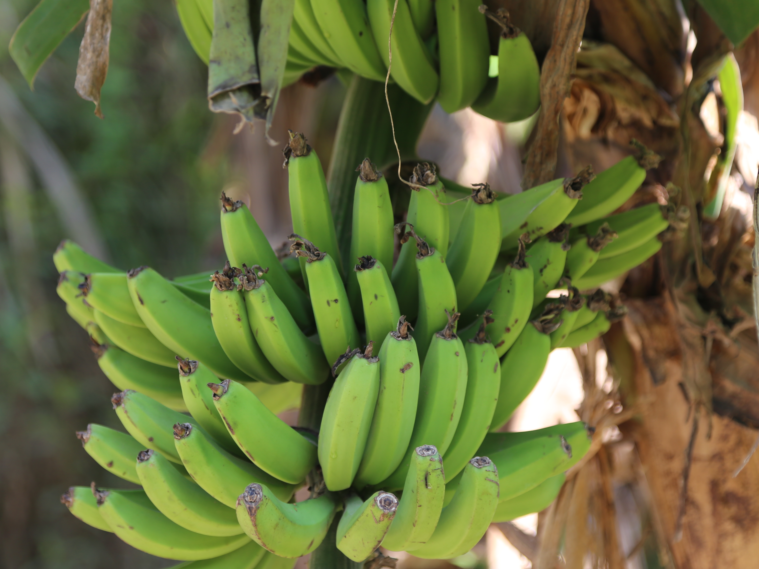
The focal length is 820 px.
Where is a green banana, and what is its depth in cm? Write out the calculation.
Position in the image: (437, 396)
Endpoints: (401, 485), (456, 314)
Apparent span = √((456 − 401)² + (485 − 314)²) = 180 px
Physical span ≈ 12.3 cm
Distance = focal length × physical span ÷ apparent span = 820 × 12.3 ÷ 180 = 56.0 cm
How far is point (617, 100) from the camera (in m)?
0.79
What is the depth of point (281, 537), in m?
0.51
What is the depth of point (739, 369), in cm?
77.9
